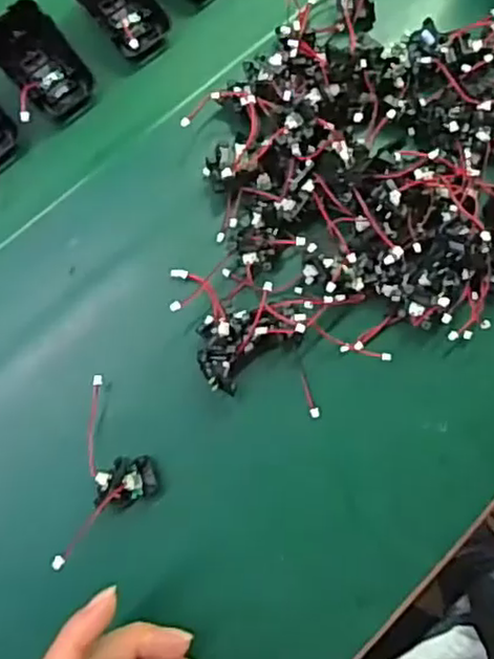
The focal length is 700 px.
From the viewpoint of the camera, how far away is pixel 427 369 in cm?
41.6

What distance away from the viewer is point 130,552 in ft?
1.316

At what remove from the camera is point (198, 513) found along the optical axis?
16.11 inches

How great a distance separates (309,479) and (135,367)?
118 mm

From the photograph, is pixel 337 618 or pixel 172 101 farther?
pixel 172 101

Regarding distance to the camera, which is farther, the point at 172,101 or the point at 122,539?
the point at 172,101

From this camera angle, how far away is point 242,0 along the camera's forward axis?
0.458 m

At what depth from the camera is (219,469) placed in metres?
0.411

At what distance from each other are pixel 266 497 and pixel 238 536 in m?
0.026

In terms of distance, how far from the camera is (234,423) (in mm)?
412

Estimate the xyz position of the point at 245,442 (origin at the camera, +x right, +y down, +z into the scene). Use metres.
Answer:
(0.000, 0.062, 0.413)

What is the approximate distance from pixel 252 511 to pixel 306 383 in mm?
76

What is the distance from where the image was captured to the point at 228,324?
400 millimetres

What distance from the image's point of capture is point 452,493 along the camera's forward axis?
410mm

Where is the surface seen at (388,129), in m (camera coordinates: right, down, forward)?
(0.091, -0.128, 0.432)

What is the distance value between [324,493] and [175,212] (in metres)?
0.187

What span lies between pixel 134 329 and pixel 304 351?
3.93 inches

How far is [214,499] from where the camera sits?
0.410 meters

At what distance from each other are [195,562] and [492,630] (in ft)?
0.717

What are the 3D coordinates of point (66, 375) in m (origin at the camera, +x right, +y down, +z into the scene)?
(-0.102, 0.024, 0.414)
